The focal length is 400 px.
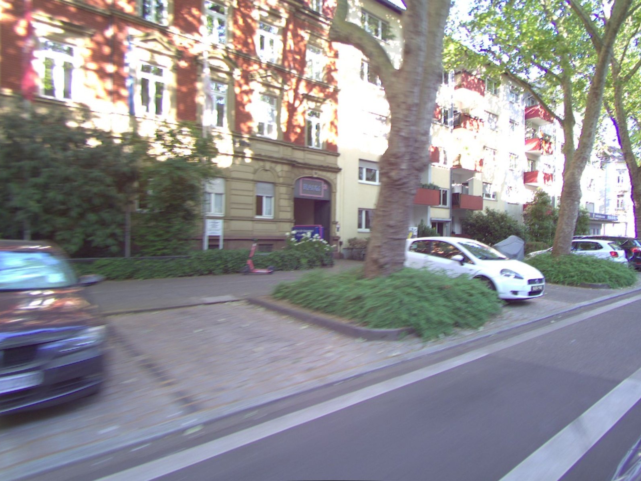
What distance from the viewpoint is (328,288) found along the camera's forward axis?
24.7 ft

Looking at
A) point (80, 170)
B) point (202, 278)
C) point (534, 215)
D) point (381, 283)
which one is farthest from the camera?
point (534, 215)

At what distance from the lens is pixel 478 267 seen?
358 inches

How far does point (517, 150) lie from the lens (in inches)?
1338

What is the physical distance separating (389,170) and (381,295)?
89.6 inches

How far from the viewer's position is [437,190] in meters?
25.6

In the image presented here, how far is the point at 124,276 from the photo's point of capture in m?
11.7

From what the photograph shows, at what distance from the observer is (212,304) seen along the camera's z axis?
8.52 metres

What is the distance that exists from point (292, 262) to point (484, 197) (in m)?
21.3

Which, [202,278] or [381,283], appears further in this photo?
[202,278]

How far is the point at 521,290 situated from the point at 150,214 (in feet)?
35.0

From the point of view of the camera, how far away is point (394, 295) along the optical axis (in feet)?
21.5

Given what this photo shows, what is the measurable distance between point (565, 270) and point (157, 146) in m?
13.8

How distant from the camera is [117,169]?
36.7 feet

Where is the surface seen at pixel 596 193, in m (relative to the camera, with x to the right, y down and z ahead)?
(33.11, -5.36, 46.40)

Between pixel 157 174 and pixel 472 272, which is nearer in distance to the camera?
pixel 472 272

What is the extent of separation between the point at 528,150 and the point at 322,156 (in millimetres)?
23875

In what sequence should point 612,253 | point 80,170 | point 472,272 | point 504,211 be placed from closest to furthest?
1. point 472,272
2. point 80,170
3. point 612,253
4. point 504,211

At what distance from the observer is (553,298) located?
9.58 metres

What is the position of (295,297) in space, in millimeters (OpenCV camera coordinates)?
(-494, 1090, 7985)

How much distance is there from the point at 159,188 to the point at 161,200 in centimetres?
70

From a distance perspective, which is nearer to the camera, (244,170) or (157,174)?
(157,174)

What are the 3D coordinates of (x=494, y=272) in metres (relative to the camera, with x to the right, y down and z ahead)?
(3.90, 0.70, 8.76)
